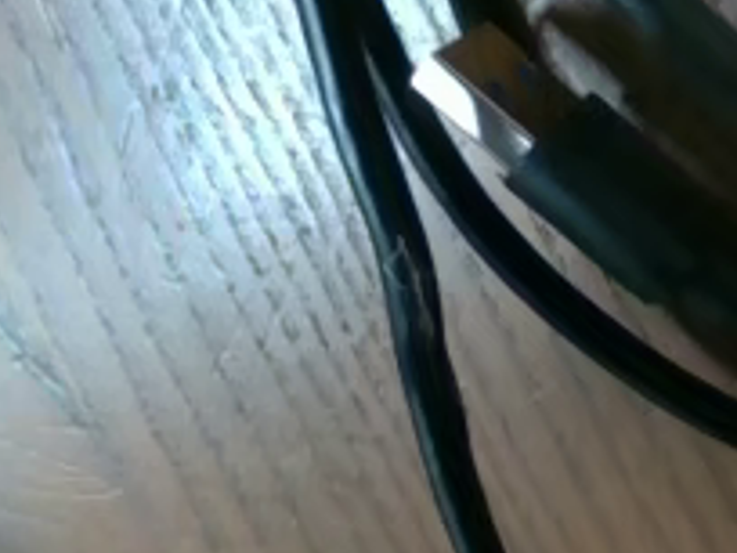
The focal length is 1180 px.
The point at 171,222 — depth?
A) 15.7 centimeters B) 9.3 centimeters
A
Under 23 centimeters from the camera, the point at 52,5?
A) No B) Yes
B
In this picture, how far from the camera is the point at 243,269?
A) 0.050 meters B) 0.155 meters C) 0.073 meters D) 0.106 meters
B
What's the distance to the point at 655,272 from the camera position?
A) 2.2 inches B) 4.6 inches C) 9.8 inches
B
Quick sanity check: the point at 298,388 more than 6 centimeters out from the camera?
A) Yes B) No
A
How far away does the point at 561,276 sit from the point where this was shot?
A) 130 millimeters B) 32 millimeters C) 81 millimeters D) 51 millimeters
A
